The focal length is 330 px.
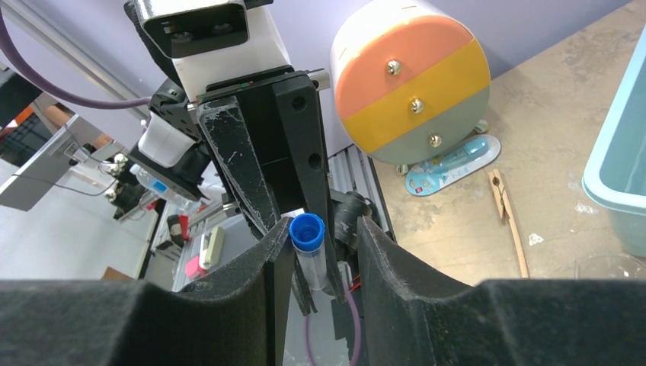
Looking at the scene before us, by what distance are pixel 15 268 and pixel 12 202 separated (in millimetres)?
1622

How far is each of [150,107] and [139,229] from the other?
9.529 ft

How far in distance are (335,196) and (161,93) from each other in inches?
10.07

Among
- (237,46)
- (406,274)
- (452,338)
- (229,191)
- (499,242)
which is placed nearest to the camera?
(452,338)

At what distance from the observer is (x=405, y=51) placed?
453 millimetres

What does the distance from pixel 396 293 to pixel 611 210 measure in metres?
0.350

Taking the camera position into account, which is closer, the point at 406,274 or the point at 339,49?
the point at 406,274

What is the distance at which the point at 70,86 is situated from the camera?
627mm

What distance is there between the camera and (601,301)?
0.109ft

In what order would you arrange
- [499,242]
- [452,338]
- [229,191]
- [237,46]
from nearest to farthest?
[452,338]
[237,46]
[229,191]
[499,242]

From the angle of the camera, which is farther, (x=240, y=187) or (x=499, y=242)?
(x=499, y=242)

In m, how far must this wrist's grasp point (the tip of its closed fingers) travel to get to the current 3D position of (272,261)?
0.060

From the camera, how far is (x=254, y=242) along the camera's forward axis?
0.763 meters

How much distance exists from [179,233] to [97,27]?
23.55 inches

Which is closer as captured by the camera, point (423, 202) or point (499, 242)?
point (499, 242)

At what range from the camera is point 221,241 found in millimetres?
836

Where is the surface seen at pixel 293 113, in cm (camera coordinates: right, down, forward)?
(-1.9, -3.9, 17.3)

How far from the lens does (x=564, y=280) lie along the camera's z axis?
0.035m

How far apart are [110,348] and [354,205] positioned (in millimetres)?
435

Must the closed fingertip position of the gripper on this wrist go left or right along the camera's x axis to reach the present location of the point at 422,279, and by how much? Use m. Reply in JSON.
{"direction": "right", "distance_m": 0.023}

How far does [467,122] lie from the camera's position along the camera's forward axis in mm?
536

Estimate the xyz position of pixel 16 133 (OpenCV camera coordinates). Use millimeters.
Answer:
(-2207, -385, 2307)

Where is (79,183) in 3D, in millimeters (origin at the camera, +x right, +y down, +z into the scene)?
(-1028, -21, 1347)

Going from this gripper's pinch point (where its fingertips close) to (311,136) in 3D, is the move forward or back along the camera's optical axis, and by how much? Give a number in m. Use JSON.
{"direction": "forward", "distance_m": 0.029}

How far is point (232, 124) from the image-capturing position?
0.545ft

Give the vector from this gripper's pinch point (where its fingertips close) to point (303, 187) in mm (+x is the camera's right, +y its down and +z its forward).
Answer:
(-13, -15, 35)

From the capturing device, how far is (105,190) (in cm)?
139.0
